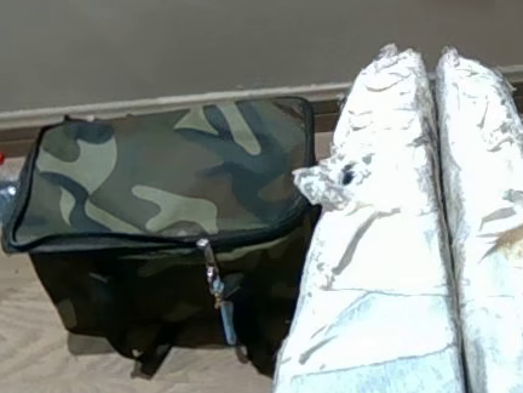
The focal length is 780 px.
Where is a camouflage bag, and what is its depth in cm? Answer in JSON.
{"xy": [162, 217], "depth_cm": 78.5}
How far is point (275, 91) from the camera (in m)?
1.050
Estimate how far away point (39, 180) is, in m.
0.832
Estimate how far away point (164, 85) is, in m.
1.051
